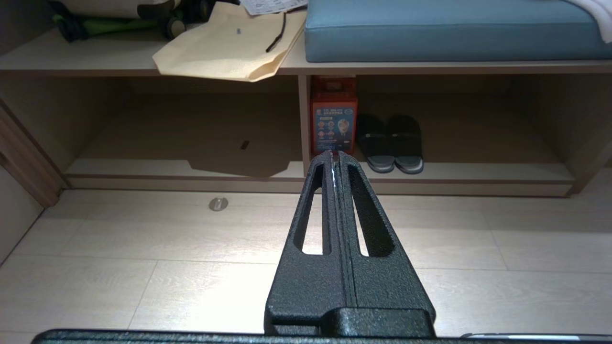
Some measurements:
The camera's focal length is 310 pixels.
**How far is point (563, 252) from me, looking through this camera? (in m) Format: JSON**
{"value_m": 0.825}

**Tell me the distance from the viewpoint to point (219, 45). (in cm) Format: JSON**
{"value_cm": 80.2}

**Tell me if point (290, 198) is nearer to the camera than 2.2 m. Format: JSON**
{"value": true}

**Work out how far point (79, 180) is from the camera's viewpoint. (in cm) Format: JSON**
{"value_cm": 101.5}

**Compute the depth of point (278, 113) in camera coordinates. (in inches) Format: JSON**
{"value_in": 46.9}

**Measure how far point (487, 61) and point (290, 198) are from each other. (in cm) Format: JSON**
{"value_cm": 64.2}

